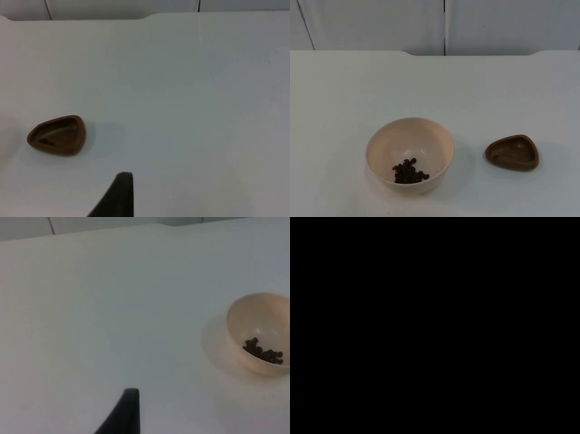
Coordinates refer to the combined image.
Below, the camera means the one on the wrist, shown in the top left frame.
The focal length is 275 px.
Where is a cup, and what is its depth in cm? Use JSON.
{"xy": [57, 134], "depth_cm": 47.3}
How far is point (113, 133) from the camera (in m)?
0.48
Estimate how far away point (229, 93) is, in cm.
52.3
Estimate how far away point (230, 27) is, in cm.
66.4
